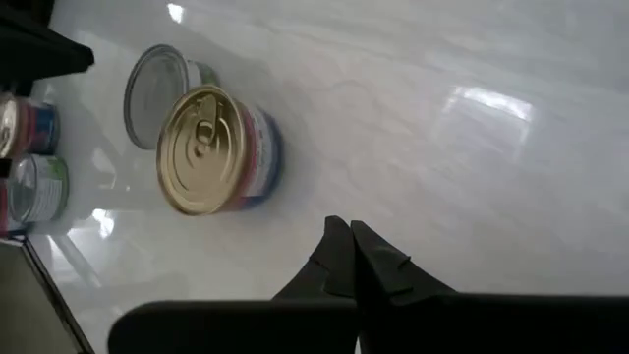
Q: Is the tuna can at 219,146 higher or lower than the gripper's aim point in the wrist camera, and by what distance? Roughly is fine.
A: Up: 3 millimetres
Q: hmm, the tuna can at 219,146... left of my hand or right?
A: Left
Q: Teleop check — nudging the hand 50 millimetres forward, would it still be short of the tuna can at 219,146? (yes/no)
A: Yes
